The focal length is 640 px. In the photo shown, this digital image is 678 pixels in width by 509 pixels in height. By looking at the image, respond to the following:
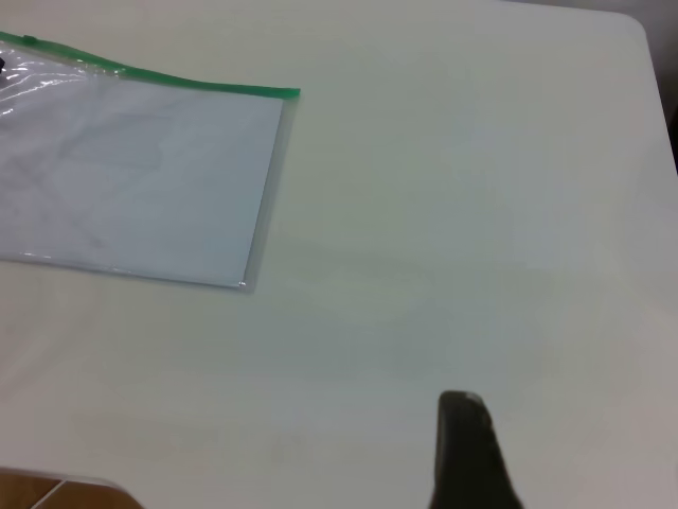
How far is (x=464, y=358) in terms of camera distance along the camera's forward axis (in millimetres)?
499

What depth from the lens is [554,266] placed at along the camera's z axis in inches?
21.51

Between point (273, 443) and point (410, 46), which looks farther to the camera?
point (410, 46)

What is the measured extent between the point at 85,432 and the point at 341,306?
0.209 m

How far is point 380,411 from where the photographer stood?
1.559 ft

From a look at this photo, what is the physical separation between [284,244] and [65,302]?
7.10 inches

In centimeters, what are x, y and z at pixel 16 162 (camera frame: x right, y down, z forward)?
(-28.5, -8.8, 58.5)

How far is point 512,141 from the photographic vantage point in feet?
2.029

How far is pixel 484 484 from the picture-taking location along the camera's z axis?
0.304ft

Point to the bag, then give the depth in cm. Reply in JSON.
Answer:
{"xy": [138, 180], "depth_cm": 57.8}

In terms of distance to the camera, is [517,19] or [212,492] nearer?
[212,492]

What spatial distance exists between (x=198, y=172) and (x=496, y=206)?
10.62 inches

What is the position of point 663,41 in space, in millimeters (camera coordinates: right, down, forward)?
(406, -269, 799)

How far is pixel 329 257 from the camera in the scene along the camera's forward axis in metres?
0.544

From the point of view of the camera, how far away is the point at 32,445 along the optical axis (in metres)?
0.456

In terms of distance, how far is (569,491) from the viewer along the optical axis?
45.0cm

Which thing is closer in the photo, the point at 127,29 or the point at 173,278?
the point at 173,278

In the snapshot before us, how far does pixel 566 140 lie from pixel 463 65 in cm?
13.4
